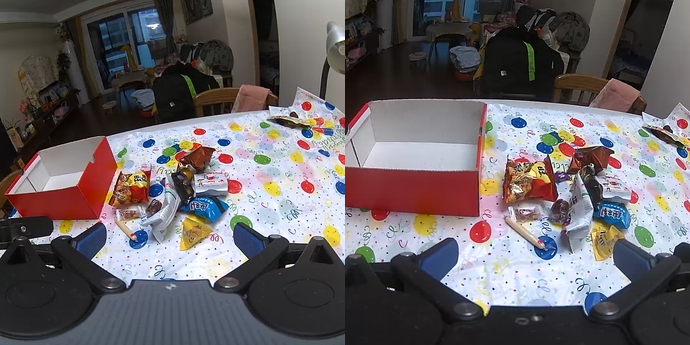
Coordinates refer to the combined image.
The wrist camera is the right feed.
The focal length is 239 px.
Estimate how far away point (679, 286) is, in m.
0.07
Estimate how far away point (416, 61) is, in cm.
253.7
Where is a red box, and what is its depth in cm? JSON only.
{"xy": [408, 191], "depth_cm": 31.8}
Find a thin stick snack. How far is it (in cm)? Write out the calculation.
Pixel: (526, 232)
Edges: (505, 216), (544, 249)
Apparent size = √((544 − 505)² + (249 − 216)²) = 51 px
Physical size ≈ 8.3 cm
Distance from the camera = focal length × physical size ÷ apparent size = 239 × 8.3 ÷ 51 = 38.9 cm
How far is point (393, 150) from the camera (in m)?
0.46
